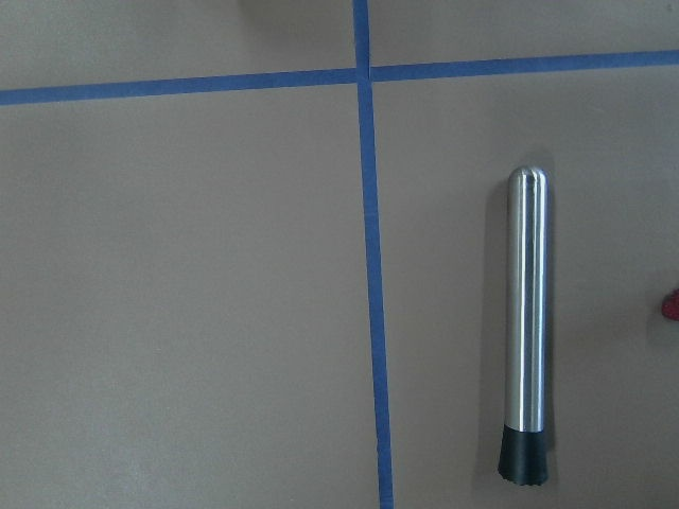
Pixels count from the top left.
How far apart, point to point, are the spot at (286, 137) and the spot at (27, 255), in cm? roughly 19.7 cm
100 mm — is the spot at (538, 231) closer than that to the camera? Nope.
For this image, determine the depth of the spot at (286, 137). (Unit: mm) The spot at (286, 137) sits about 332 mm away.
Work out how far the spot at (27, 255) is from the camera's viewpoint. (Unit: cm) The depth is 33.9 cm.
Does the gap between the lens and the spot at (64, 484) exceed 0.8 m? Nope.
